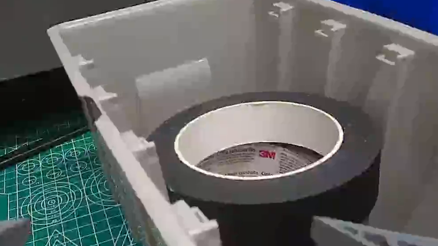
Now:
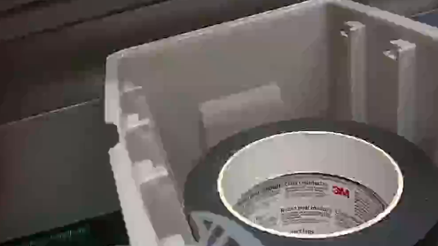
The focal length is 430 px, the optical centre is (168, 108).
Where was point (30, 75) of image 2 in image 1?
out of view
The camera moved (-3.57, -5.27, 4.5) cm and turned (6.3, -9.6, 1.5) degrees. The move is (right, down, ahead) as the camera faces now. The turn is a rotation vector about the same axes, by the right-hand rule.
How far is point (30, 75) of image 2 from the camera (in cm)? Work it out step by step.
Same point in image 1: out of view, so can't triangulate
Depth ≈ 29.1 cm
